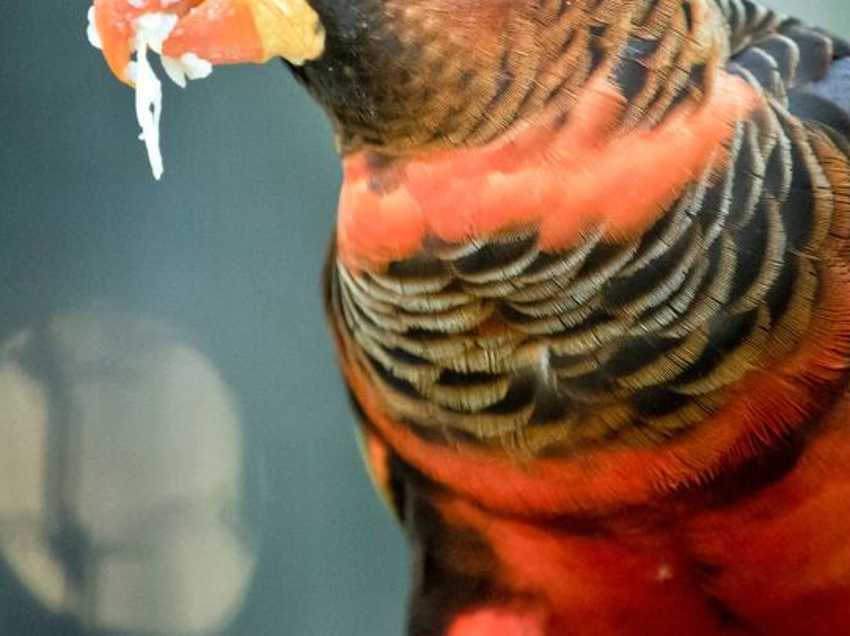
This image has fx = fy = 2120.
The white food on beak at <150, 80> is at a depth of 19.5cm.
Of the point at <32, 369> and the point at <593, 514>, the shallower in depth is the point at <593, 514>.
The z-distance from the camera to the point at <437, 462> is 21.7cm.
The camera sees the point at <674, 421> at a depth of 20.5cm.
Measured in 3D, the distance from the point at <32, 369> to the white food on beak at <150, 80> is 7.9cm.
